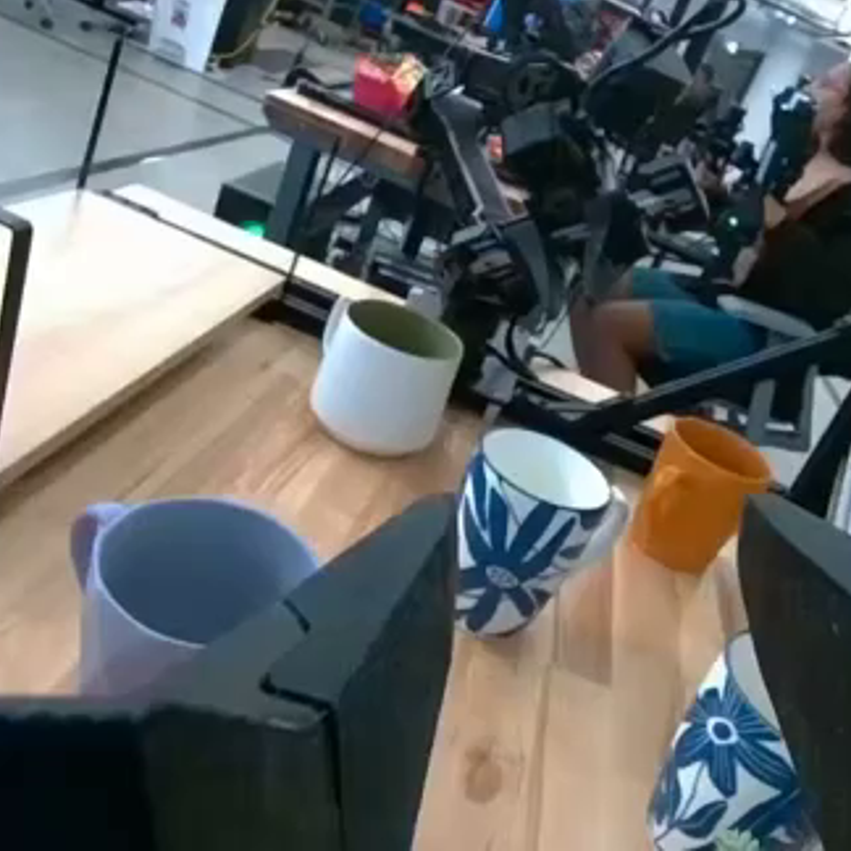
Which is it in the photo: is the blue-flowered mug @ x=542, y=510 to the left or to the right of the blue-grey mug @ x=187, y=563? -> Right.
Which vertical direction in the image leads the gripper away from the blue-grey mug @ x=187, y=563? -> Up.
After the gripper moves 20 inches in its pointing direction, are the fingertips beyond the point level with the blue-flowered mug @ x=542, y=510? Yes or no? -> Yes.
